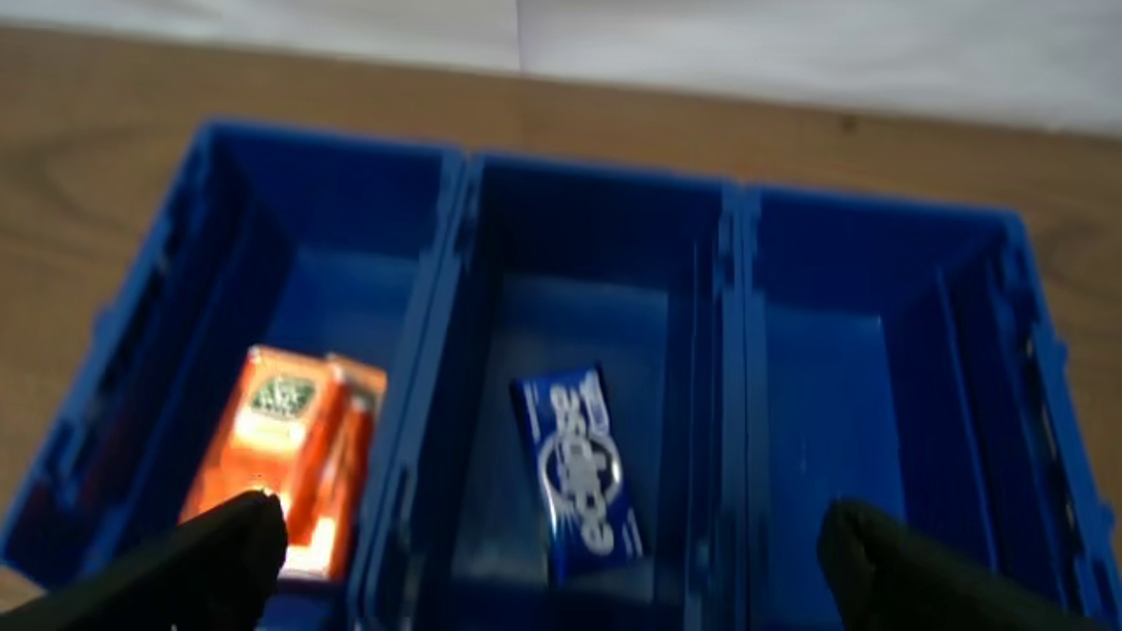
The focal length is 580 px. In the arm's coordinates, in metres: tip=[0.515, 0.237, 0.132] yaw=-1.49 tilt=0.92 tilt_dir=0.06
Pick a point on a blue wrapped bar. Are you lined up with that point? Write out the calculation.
Blue wrapped bar: at (579, 472)
Spot straight below the gripper: (550, 539)
Offset right in the image ~ 0.010 m
Offset up in the image ~ 0.024 m
Image right, in the arm's axes = (cos(yaw), sin(yaw)) = (cos(-1.49), sin(-1.49)) = (0.081, -0.997)
Image up, in the arm's axes = (-sin(yaw), cos(yaw)) = (0.997, 0.081)
Move = offset right * image right + offset up * image up = 0.010 * (0.081, -0.997) + 0.024 * (0.997, 0.081) = (0.025, -0.008) m
Goal = tip + move = (0.515, 0.237) + (0.025, -0.008) = (0.540, 0.229) m
Distance to move = sqrt(0.025**2 + (-0.008)**2) = 0.026 m
Lined up (within 0.02 m)? 0.026 >= 0.02, so no
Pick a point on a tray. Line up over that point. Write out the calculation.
Tray: at (737, 263)
Spot straight below the gripper: (550, 539)
Offset right in the image ~ 0.059 m
Offset up in the image ~ 0.085 m
Image right, in the arm's axes = (cos(yaw), sin(yaw)) = (cos(-1.49), sin(-1.49)) = (0.081, -0.997)
Image up, in the arm's axes = (-sin(yaw), cos(yaw)) = (0.997, 0.081)
Move = offset right * image right + offset up * image up = 0.059 * (0.081, -0.997) + 0.085 * (0.997, 0.081) = (0.090, -0.052) m
Goal = tip + move = (0.515, 0.237) + (0.090, -0.052) = (0.605, 0.185) m
Distance to move = sqrt(0.090**2 + (-0.052)**2) = 0.104 m
Lined up to begin with (within 0.02 m)? 0.104 >= 0.02, so no
